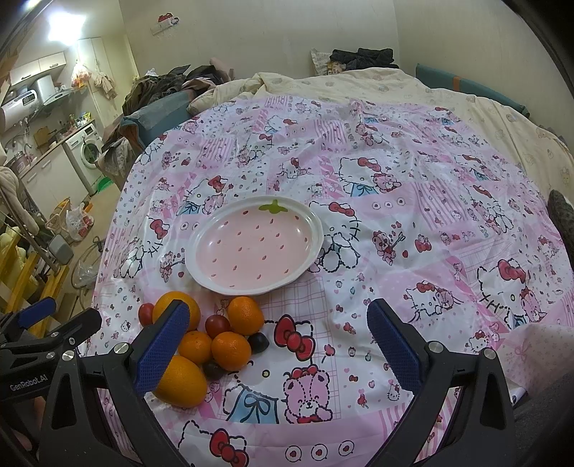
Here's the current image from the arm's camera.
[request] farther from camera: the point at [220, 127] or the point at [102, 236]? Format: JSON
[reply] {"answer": "point at [102, 236]"}
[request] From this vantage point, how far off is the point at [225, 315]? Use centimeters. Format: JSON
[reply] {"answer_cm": 26.3}
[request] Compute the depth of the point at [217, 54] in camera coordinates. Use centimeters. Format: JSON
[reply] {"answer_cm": 107.3}
